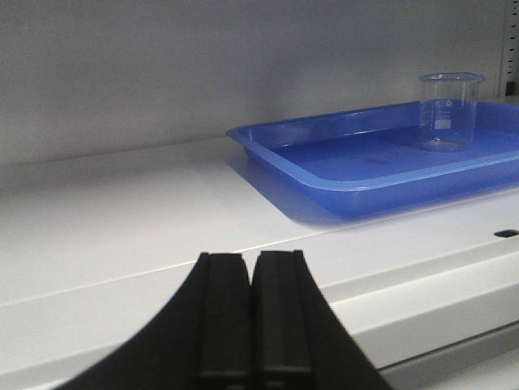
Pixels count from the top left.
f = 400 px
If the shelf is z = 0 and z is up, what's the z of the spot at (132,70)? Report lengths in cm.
It's 10.5 centimeters up.
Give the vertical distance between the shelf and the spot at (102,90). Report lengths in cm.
Its height is 8.3 centimeters.
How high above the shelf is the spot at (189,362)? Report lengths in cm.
It's 6.8 centimeters up.
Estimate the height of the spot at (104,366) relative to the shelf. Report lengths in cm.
Its height is 7.0 centimeters.
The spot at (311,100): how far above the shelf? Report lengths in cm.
It's 3.4 centimeters up.
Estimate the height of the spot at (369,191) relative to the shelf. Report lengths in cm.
Its height is 2.5 centimeters.
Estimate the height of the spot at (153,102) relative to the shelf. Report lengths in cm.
Its height is 6.0 centimeters.
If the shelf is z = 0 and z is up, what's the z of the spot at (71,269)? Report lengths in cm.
It's 0.0 centimeters up.
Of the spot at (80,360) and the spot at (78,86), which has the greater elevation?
It's the spot at (78,86).
